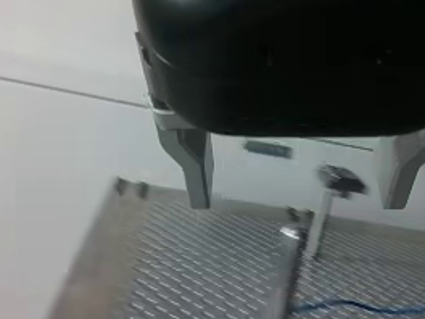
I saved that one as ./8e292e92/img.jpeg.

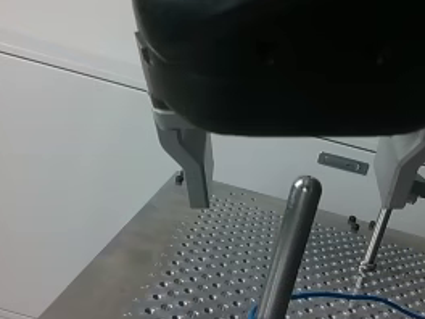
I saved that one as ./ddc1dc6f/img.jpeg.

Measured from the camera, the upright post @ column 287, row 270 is 19 cm away.
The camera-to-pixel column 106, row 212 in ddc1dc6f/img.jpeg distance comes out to 120 cm.
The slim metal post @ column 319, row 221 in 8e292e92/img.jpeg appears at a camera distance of 56 cm.
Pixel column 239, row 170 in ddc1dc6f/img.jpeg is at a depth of 111 cm.
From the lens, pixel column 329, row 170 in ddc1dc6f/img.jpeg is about 107 cm away.
